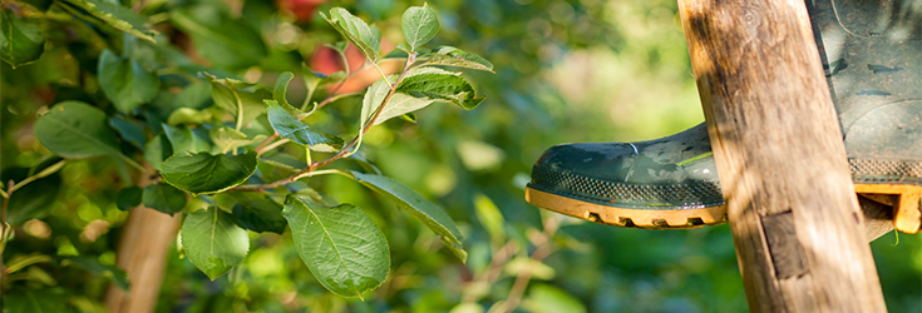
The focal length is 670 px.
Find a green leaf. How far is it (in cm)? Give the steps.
Position in the image: (417, 209)
Edge pixels: (350, 172), (467, 253)
Apparent size = √((467 − 350)² + (253 − 172)²) = 142 px
True size ≈ 8.6 cm
Distance from the camera = focal length × true size ÷ apparent size = 670 × 8.6 ÷ 142 = 40.6 cm
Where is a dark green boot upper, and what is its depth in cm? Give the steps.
Position in the image: (632, 172)
Edge pixels: (532, 172), (715, 172)
Apparent size = 715 − 532 = 183 px
True size ≈ 14.3 cm
Distance from the camera = focal length × true size ÷ apparent size = 670 × 14.3 ÷ 183 = 52.4 cm
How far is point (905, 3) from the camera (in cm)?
45.5
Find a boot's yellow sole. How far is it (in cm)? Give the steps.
Position in the image: (626, 214)
Edge pixels: (526, 199), (724, 222)
Apparent size = √((724 − 526)² + (222 − 199)²) = 199 px
True size ≈ 15.1 cm
Distance from the camera = focal length × true size ÷ apparent size = 670 × 15.1 ÷ 199 = 50.8 cm
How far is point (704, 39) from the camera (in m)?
0.395
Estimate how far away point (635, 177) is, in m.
0.524
